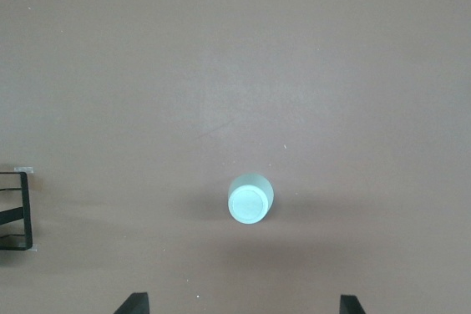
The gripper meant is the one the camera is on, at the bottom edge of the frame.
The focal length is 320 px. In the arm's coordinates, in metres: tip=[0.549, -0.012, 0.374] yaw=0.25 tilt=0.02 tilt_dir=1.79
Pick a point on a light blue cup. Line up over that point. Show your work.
Light blue cup: pixel (251, 194)
Spot straight below the gripper: (259, 207)
Offset right in the picture ~ -0.011 m
Offset up in the picture ~ 0.019 m
Picture right, in the arm's axes = (cos(yaw), sin(yaw)) = (cos(0.25), sin(0.25)) = (0.969, 0.247)
Picture up, in the arm's axes = (-sin(yaw), cos(yaw)) = (-0.247, 0.969)
Move = offset right * picture right + offset up * picture up = -0.011 * (0.969, 0.247) + 0.019 * (-0.247, 0.969) = (-0.015, 0.016) m
Target = tip + move = (0.549, -0.012) + (-0.015, 0.016) = (0.534, 0.004) m
Distance to move = sqrt((-0.015)**2 + 0.016**2) = 0.022 m
Lined up before moving (within 0.02 m)? 0.022 >= 0.02, so no
